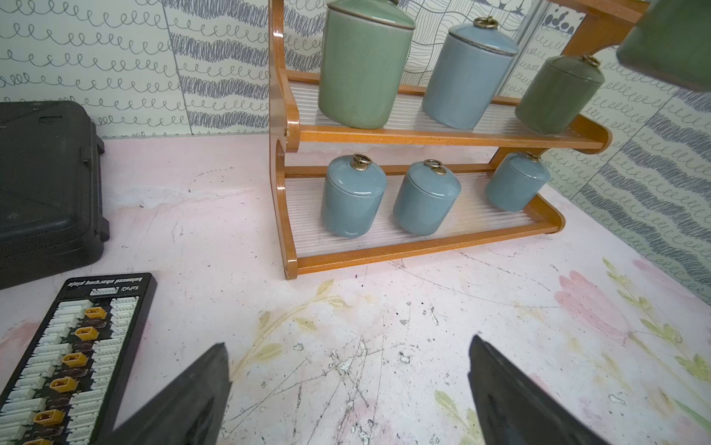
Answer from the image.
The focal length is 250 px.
(1) Robot, is the black connector board seen at (73, 355) under 100 millimetres from your finger tips?
Solution: Nope.
